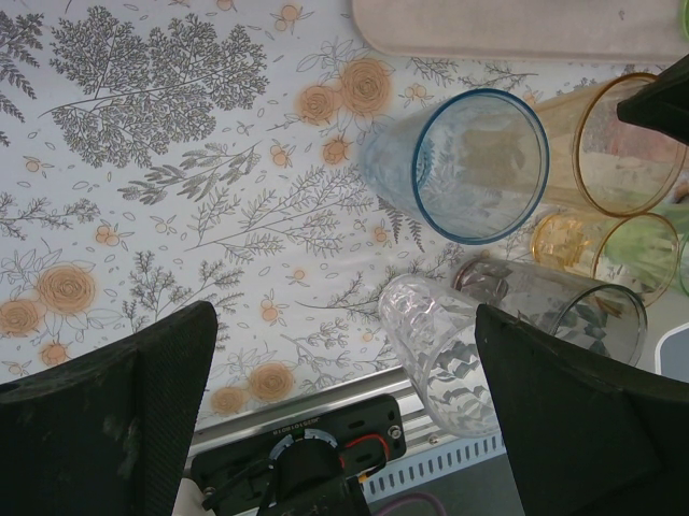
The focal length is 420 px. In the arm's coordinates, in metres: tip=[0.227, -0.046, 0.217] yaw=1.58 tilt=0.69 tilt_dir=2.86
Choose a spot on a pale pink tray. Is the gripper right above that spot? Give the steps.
Pale pink tray: at (604, 31)
Going straight down, the gripper lands at: (287, 229)
Error right in the image: about 0.286 m
Error up in the image: about 0.169 m
Image right, in the arm's axes = (cos(yaw), sin(yaw)) = (cos(1.58), sin(1.58)) = (-0.009, 1.000)
Image up, in the arm's axes = (-sin(yaw), cos(yaw)) = (-1.000, -0.009)
Move = error right * image right + error up * image up = 0.286 * (-0.009, 1.000) + 0.169 * (-1.000, -0.009) = (-0.172, 0.284) m
New position = tip + move = (0.227, -0.046) + (-0.172, 0.284) = (0.055, 0.238) m
Distance to move = sqrt((-0.172)^2 + 0.284^2) = 0.332 m
Lined up (within 0.02 m)? 0.332 >= 0.02, so no
